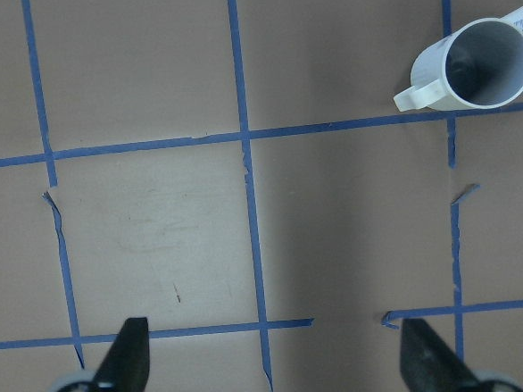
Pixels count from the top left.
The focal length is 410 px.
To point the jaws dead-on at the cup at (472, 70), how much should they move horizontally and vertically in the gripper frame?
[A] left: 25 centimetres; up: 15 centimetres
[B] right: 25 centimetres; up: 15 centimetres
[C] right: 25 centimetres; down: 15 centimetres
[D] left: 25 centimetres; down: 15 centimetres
B

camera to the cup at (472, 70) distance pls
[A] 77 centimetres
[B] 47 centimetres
B

